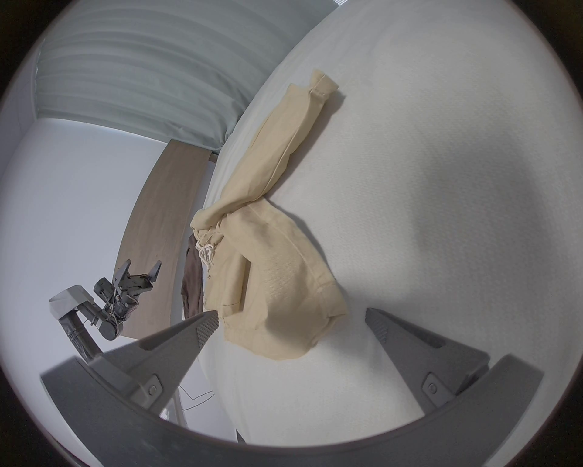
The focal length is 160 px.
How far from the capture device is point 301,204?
0.460ft

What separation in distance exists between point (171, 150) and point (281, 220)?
146.7cm

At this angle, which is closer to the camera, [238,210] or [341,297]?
[341,297]

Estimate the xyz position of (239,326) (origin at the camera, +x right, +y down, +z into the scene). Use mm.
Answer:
(-68, 120, 182)

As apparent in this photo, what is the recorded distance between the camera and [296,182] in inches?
6.07

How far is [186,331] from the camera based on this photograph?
5.8cm

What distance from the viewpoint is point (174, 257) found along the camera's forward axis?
2.721ft

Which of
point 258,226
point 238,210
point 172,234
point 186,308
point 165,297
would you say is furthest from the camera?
point 172,234

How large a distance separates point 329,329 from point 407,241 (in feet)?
0.225

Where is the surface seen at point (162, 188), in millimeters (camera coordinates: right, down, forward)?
(-917, -325, 902)

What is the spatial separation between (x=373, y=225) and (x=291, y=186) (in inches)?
4.03

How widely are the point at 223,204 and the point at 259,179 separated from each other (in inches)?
3.16

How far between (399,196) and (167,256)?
111.1 cm

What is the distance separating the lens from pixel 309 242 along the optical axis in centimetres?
11.6

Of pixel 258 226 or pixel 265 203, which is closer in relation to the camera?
pixel 258 226

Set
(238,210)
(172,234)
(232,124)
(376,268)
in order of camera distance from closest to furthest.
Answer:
(376,268) → (238,210) → (172,234) → (232,124)

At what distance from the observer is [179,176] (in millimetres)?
998

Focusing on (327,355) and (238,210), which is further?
(238,210)

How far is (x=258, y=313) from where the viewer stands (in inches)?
6.17

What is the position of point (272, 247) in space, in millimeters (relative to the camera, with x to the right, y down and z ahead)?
(-16, 11, 129)

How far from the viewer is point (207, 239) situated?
1.265 feet

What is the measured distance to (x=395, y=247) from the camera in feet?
0.227
